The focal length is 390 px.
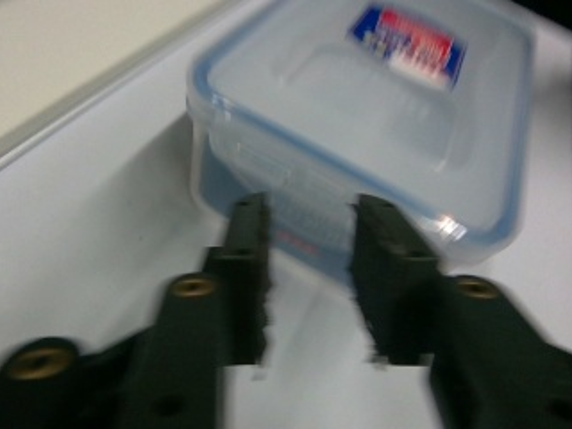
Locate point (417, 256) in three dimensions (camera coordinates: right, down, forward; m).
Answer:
(0.026, 0.008, 0.078)

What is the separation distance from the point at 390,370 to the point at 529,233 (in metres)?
0.137

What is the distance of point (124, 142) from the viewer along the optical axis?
7.60 inches

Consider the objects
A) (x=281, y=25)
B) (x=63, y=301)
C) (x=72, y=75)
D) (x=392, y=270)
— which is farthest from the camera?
(x=72, y=75)

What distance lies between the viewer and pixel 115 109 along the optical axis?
0.204 meters

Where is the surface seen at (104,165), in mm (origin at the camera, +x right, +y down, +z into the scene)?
(-87, -23, 182)

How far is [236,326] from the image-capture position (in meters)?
0.080

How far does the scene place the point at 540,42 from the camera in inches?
16.20

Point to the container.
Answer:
(361, 99)

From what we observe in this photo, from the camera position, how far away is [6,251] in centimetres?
14.8

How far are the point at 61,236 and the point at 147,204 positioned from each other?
38 millimetres

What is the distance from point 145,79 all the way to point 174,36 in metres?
0.041

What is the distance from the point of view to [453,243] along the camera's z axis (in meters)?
0.107

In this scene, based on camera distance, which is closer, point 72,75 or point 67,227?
point 67,227

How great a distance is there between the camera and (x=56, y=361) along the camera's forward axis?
0.058m

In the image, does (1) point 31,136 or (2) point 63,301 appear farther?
(1) point 31,136

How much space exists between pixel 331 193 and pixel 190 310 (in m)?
0.066

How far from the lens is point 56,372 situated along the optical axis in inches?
2.20
